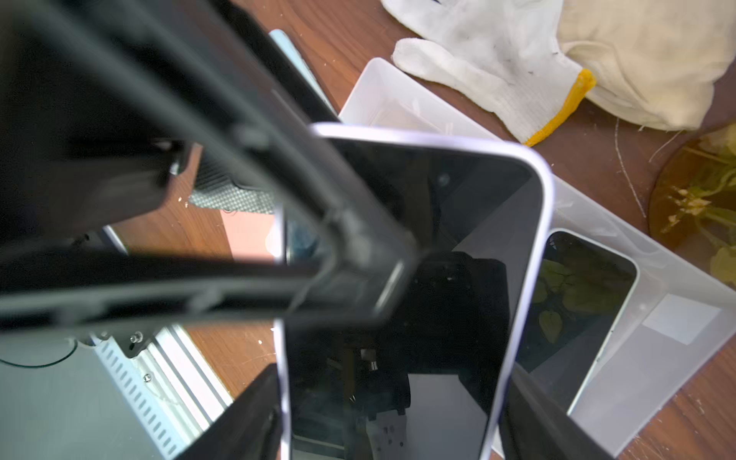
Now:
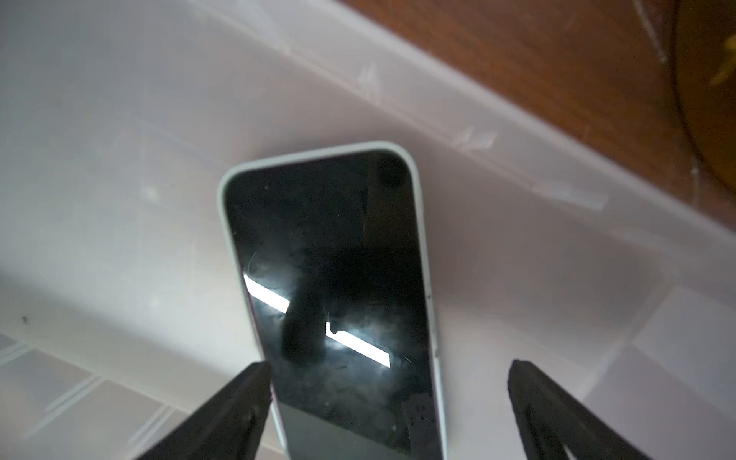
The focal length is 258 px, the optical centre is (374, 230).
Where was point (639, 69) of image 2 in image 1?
[628, 218]
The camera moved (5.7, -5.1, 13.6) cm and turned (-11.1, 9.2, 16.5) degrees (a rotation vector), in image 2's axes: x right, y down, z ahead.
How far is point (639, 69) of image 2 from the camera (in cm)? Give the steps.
In image 1: (628, 218)
Lens distortion: small, but non-square pixels can throw off triangulation
Depth by eye ≈ 10.0 cm
